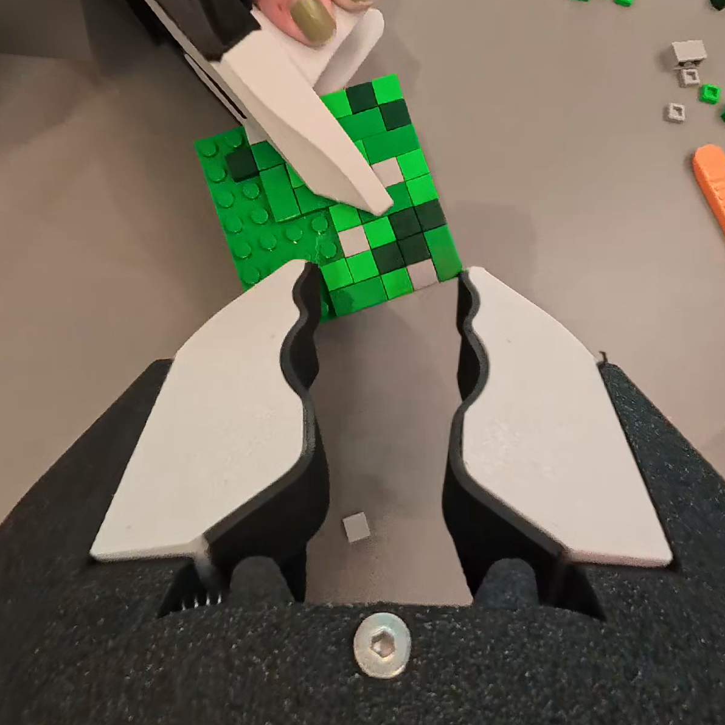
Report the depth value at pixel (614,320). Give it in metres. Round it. 0.20 m
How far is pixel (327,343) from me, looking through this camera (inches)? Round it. 8 in
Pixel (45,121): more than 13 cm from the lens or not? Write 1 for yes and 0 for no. 1
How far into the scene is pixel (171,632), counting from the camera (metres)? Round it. 0.05 m
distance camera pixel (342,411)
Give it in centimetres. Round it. 19 cm
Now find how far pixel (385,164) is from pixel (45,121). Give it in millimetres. 151 mm
